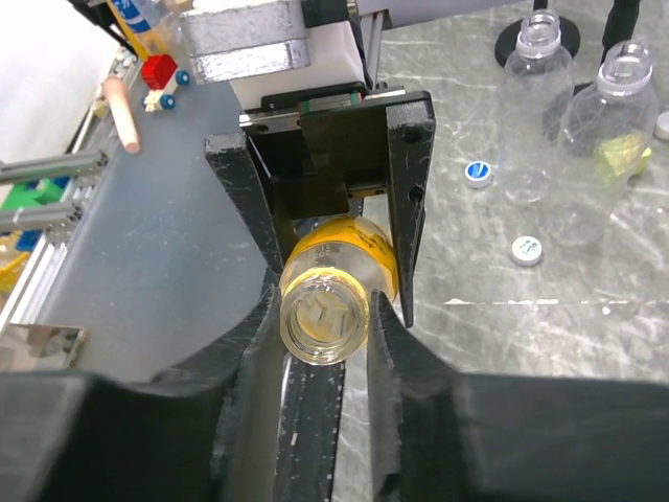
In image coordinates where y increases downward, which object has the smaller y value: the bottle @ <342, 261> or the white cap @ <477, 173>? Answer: the white cap
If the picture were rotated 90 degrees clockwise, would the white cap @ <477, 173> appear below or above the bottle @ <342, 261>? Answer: below
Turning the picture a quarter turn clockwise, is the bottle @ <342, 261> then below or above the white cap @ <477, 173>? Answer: above
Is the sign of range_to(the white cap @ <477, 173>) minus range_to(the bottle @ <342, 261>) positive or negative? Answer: positive
